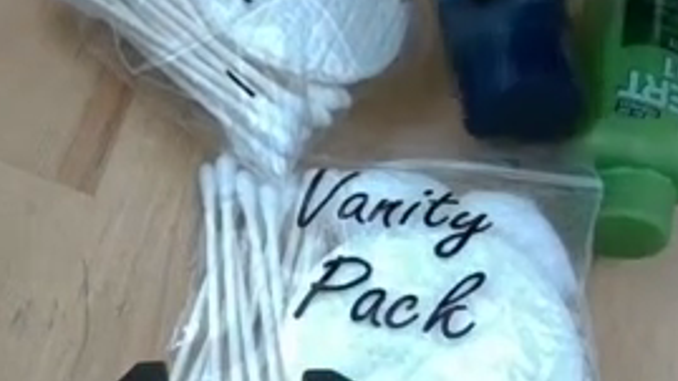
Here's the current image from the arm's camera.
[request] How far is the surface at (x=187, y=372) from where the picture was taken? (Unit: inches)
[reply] 6.6 in
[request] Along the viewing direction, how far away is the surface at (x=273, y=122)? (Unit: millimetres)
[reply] 193 mm
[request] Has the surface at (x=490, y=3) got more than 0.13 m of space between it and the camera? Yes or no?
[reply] yes
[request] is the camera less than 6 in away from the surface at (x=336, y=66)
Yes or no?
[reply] no
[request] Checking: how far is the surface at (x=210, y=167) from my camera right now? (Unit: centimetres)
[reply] 19.8 cm
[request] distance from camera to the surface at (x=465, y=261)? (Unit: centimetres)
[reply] 18.0 cm
